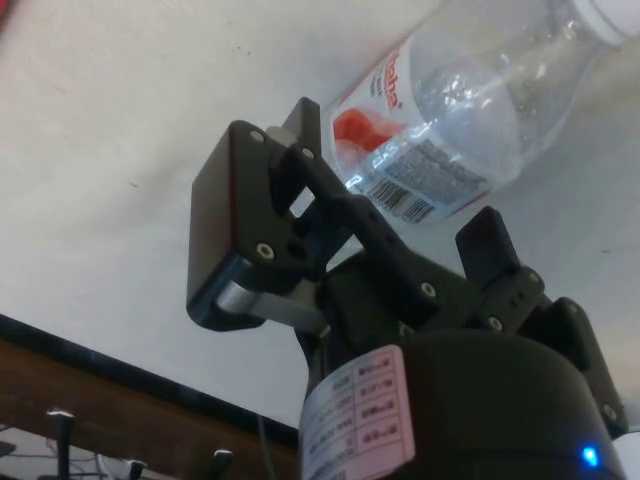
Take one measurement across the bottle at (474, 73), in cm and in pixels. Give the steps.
Real size: about 7.0 cm
Opposite edges: (426, 20), (543, 151)
Size in the image = sqrt((543 - 426)^2 + (151 - 20)^2) = 176 px
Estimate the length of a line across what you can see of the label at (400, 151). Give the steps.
Real size: about 6.3 cm
Opposite edges: (364, 80), (434, 215)
Size in the image = sqrt((434 - 364)^2 + (215 - 80)^2) = 152 px
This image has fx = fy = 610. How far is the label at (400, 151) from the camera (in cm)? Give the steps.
Distance from the camera = focal length * real size / size in the image = 610 * 6.3 / 152 = 25.3 cm
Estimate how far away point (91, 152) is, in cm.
35.0
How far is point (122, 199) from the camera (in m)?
0.384
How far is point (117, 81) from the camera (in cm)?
30.2
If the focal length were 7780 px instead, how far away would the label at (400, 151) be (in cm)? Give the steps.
Distance from the camera = focal length * real size / size in the image = 7780 * 6.3 / 152 = 322.5 cm
